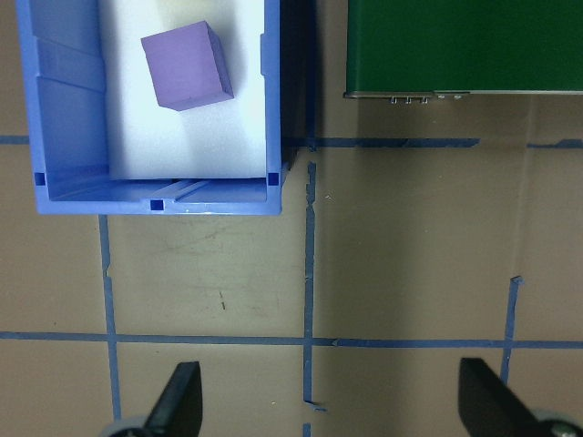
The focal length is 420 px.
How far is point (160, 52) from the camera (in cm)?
36.5
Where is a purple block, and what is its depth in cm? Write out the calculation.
Location: (187, 64)
Endpoints: (177, 29), (198, 106)
Apparent size = sqrt((198 - 177)**2 + (106 - 29)**2) = 80 px
True size ~ 6.8 cm
Distance from the camera = focal length * true size / apparent size = 420 * 6.8 / 80 = 35.7 cm
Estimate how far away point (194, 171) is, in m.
0.441
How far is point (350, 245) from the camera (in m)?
0.485
